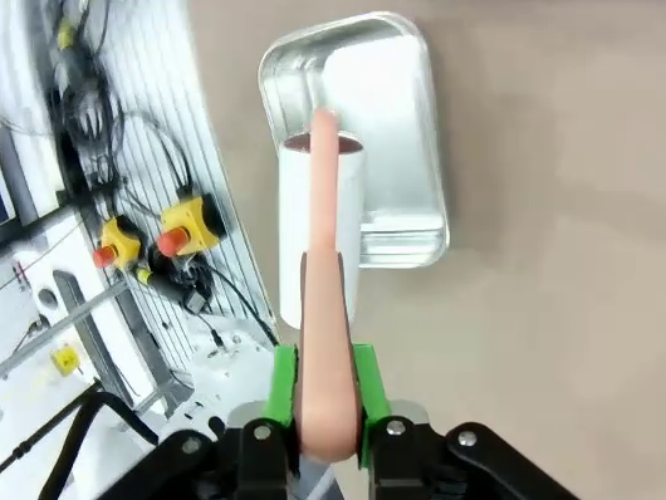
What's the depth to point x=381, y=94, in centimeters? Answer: approx. 35.2 cm
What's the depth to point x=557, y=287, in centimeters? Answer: approx. 35.3 cm
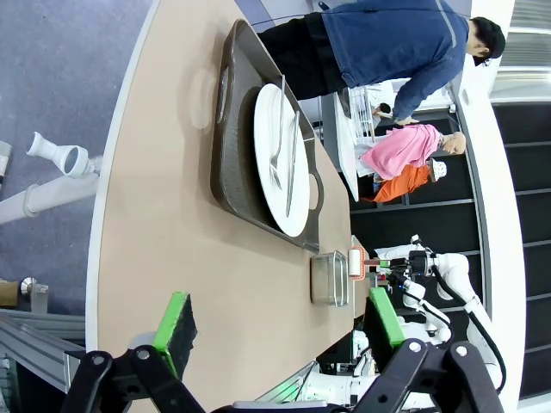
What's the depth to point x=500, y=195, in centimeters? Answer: approx. 344.1 cm
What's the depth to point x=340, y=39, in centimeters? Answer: approx. 103.7 cm
